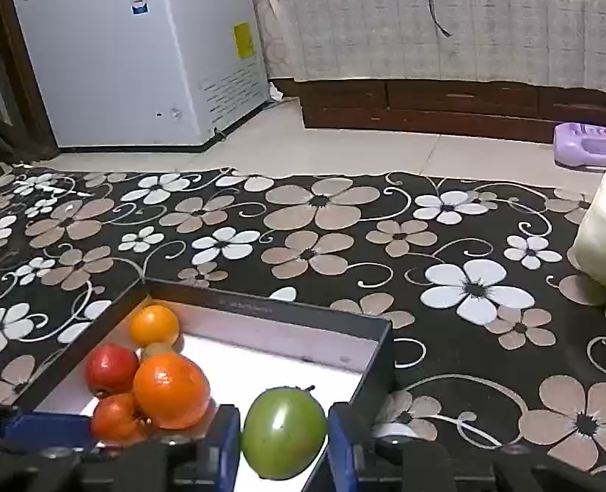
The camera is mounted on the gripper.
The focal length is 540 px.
The camera is separated from the green fruit at pixel (284, 431) by 0.14 m.
The camera is separated from the point at (142, 14) by 1.69 m.
The camera is separated from the white freezer at pixel (139, 45) by 1.77 m.
The camera is separated from the point at (276, 314) by 0.31 m.
The camera is separated from the point at (550, 224) by 0.41 m.
The camera is separated from the point at (417, 75) by 1.67 m.
The z-distance from the camera to the point at (144, 149) is 2.06 m.
